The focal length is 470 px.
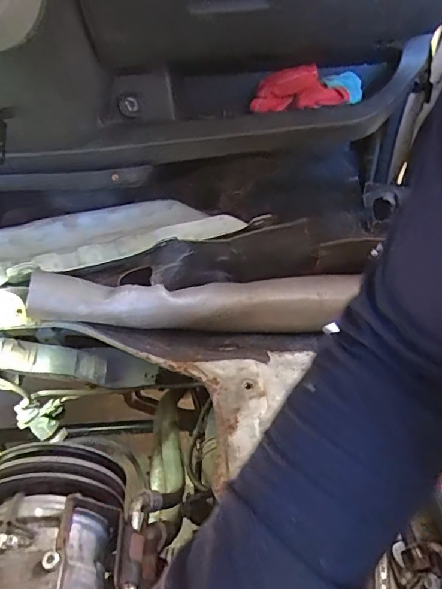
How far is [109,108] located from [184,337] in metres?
0.354

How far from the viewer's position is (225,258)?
1.937 ft

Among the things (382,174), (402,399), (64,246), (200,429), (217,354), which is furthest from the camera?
(382,174)

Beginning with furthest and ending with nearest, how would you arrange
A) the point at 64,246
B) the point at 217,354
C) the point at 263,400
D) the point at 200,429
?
the point at 64,246 > the point at 200,429 > the point at 217,354 > the point at 263,400

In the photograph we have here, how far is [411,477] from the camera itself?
26.9 cm

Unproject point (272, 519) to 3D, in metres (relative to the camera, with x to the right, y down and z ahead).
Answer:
(0.028, 0.120, 0.250)

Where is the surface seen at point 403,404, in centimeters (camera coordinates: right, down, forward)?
(10.3, 6.3, 26.5)

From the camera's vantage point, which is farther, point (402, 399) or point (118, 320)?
point (118, 320)

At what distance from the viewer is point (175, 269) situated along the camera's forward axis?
23.46 inches

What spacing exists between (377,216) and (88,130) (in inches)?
21.77

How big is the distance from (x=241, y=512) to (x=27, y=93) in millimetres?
500

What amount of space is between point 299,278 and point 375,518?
13.23 inches

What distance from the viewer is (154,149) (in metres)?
0.658

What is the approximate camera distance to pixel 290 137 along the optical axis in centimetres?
68.0

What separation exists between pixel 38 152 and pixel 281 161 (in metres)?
0.437

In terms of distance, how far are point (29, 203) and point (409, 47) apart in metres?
0.637

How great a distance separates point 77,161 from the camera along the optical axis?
0.649 meters

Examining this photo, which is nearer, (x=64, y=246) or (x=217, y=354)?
(x=217, y=354)

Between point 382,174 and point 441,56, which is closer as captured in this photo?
point 441,56

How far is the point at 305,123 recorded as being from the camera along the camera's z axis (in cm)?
66.3

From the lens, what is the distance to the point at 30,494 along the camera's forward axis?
43.1cm

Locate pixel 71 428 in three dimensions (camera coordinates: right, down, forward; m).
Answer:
(-0.314, 0.282, 0.984)

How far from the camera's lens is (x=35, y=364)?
564mm
